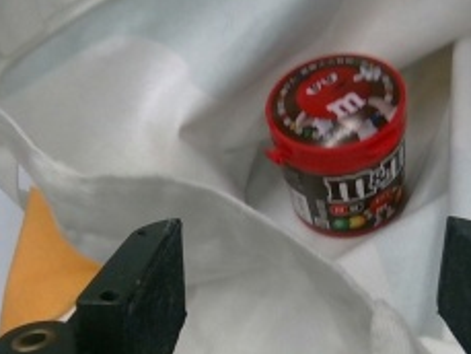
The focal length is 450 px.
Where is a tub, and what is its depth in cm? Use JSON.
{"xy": [342, 147], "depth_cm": 18.7}
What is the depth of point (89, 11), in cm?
20.8
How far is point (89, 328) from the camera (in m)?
0.07
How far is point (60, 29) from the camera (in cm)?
20.6
